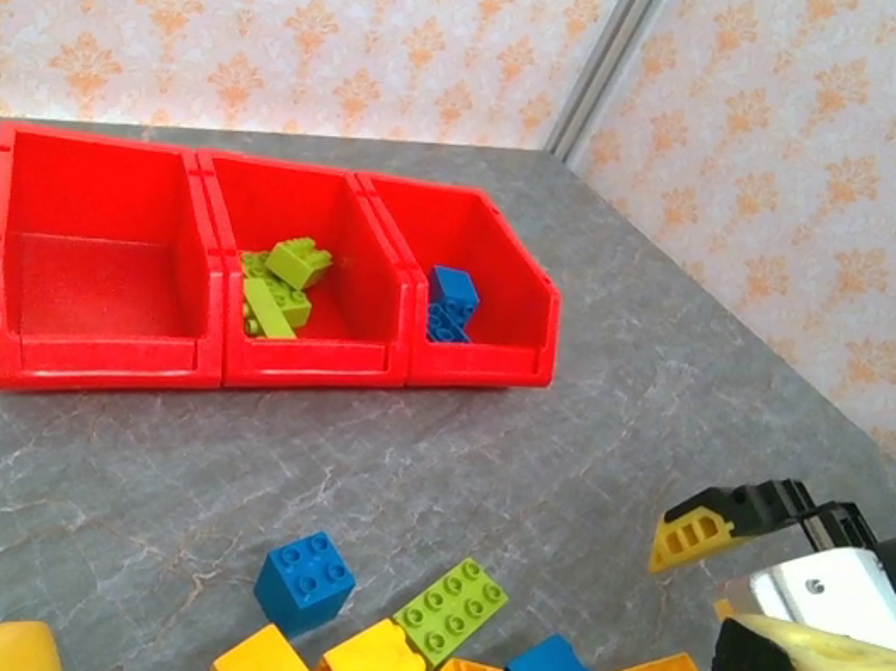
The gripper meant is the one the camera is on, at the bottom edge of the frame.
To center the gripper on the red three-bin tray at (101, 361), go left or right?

left

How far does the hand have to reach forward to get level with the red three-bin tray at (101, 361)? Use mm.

266

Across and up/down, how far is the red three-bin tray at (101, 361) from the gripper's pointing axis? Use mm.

left 153, down 65

